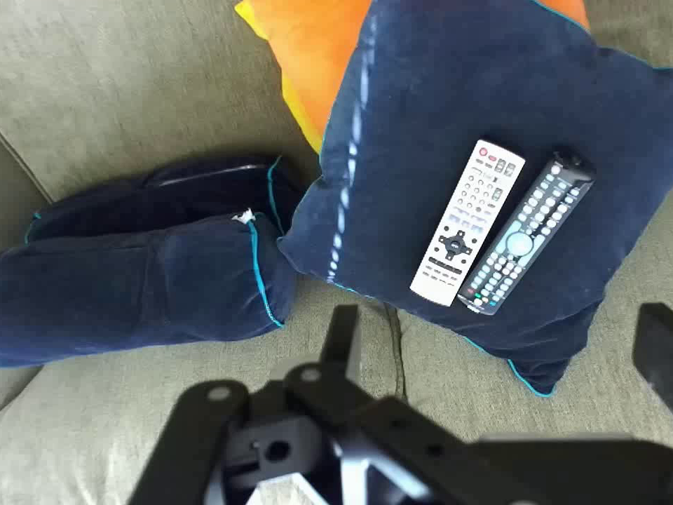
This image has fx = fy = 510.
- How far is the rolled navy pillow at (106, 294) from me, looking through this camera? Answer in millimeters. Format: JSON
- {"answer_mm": 652}
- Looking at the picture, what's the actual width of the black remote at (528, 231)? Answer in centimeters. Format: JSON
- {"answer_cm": 4.6}
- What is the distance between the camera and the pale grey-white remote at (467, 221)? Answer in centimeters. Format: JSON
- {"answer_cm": 54.3}
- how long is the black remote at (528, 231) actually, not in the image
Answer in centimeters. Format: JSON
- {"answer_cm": 19.9}
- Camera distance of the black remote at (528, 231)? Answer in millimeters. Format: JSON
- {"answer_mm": 529}
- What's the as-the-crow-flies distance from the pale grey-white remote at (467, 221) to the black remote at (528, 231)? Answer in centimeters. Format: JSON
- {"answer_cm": 6.4}
